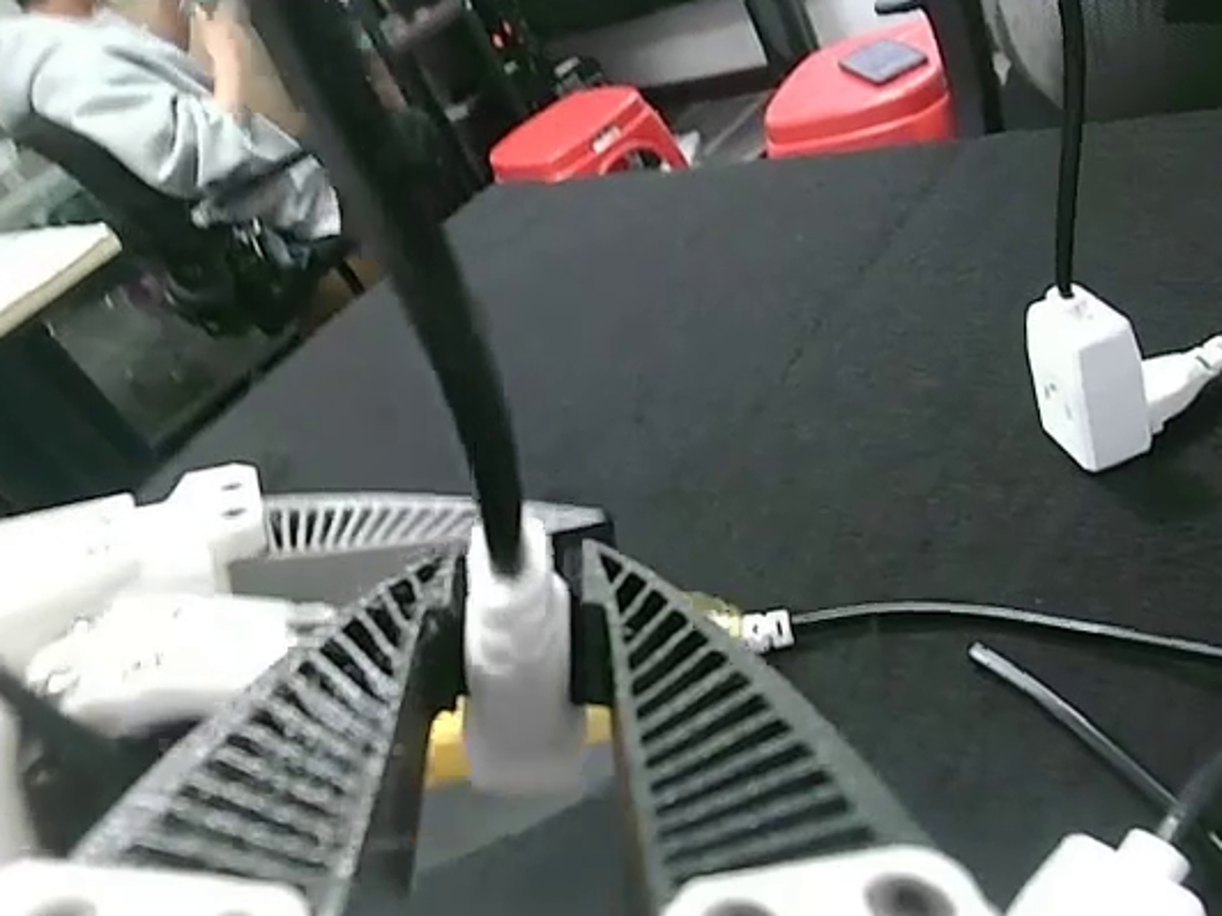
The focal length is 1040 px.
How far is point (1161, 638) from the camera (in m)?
0.25
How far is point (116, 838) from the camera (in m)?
0.08
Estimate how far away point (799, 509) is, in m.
0.34
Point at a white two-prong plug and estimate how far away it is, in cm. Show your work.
Pixel: (1105, 401)
Opposite edges: (1062, 294), (1175, 416)
Span in the image = √((1175 - 1062)² + (416 - 294)²) = 166 px
True span ≈ 4.8 cm
Distance = focal length × true span / span in the image = 1040 × 4.8 / 166 = 30.1 cm
